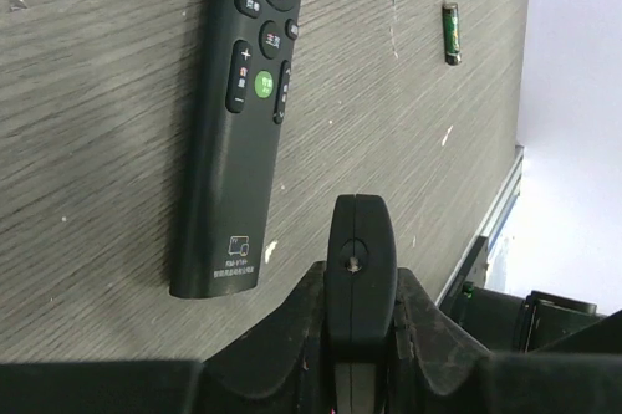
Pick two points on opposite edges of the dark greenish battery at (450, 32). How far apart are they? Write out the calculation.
Actual size: about 4.2 cm
Opposite edges: (450, 2), (452, 65)
Size in the image = sqrt((452 - 450)^2 + (65 - 2)^2) = 63 px
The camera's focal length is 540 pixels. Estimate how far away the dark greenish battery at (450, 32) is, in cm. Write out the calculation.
Depth = focal length * actual size / size in the image = 540 * 4.2 / 63 = 36.0 cm
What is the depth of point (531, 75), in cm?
67.4
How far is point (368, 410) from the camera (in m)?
0.112
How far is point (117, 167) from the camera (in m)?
0.148
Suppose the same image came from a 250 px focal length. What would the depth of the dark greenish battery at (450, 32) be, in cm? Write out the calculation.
Depth = focal length * actual size / size in the image = 250 * 4.2 / 63 = 16.7 cm
